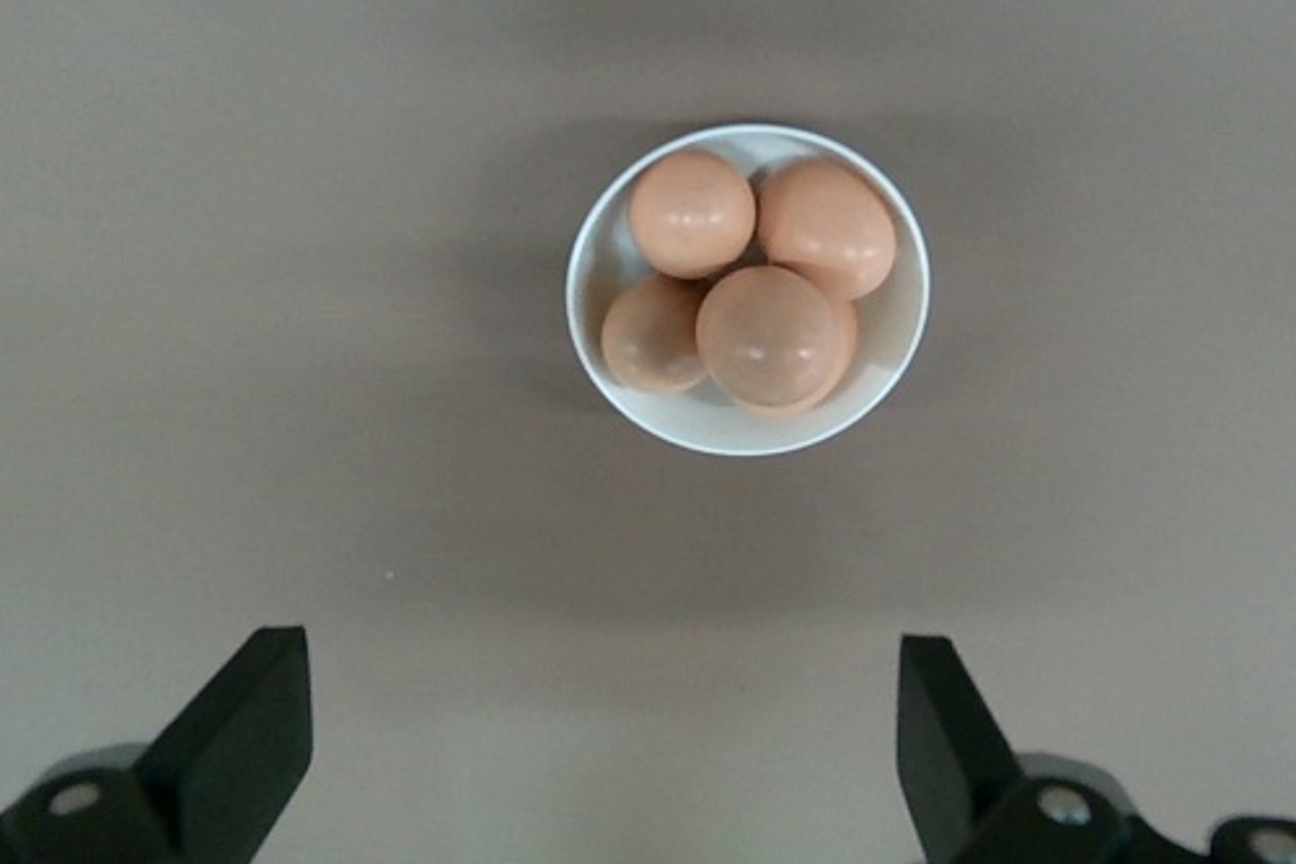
Ignoring perspective, the bigger of the egg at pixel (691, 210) and the bowl at pixel (699, 417) is the bowl.
The answer for where the egg is vertically in the image relative to the bowl at pixel (699, 417) is up.
